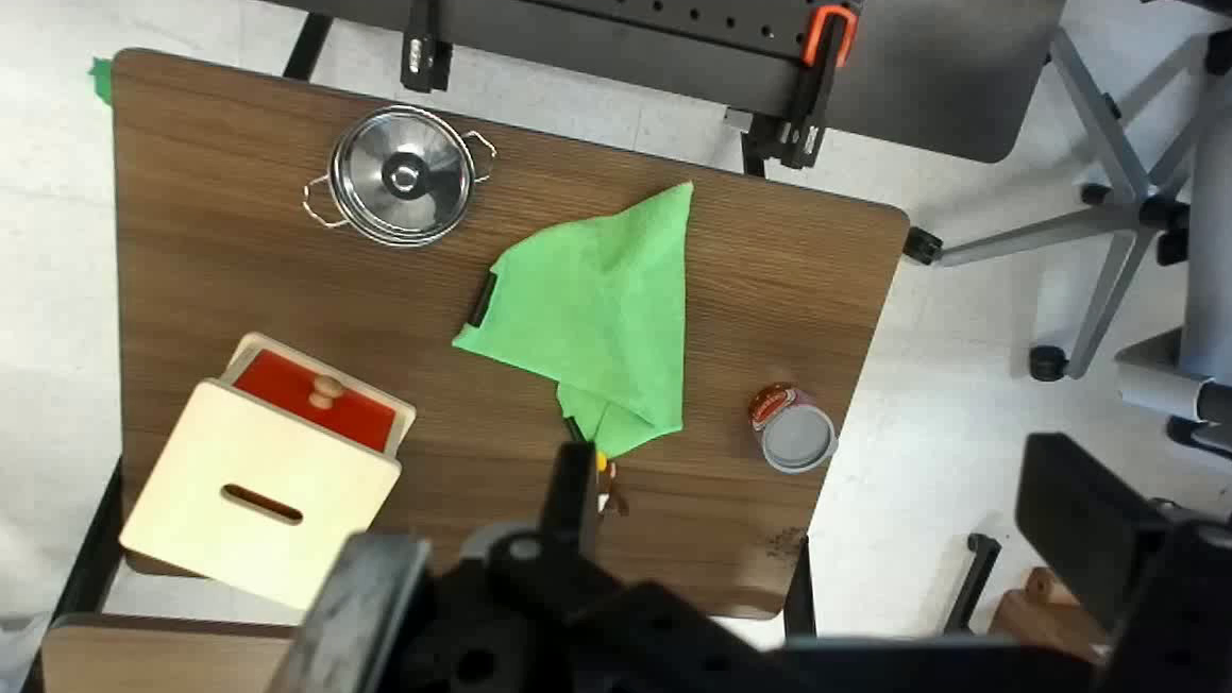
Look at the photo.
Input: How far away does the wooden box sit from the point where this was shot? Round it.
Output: I'd estimate 22 inches.
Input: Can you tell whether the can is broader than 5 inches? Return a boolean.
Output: False
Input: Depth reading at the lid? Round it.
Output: Its depth is about 22 inches.
